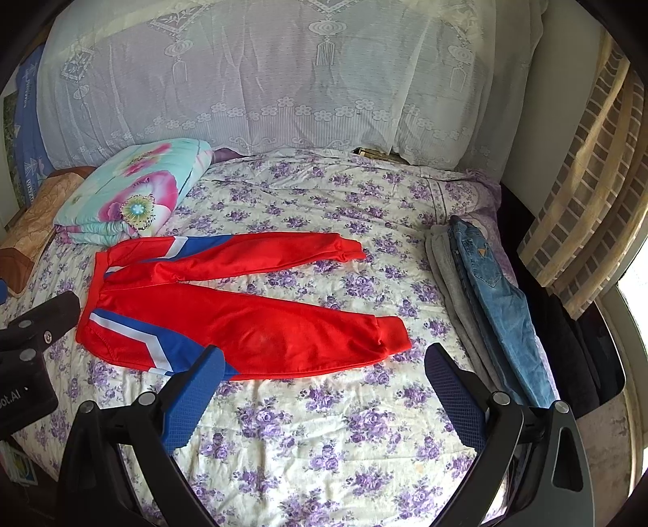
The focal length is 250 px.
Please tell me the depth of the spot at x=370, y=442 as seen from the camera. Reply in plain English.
Looks like 0.310 meters.
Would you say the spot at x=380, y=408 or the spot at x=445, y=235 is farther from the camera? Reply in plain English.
The more distant is the spot at x=445, y=235.
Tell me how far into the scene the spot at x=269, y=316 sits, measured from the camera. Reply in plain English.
Depth: 0.427 meters.
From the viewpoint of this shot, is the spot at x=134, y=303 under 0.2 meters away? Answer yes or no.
no
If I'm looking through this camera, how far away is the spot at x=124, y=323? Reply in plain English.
0.352 meters or so.
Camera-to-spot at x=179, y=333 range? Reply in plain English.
Its depth is about 0.381 meters.
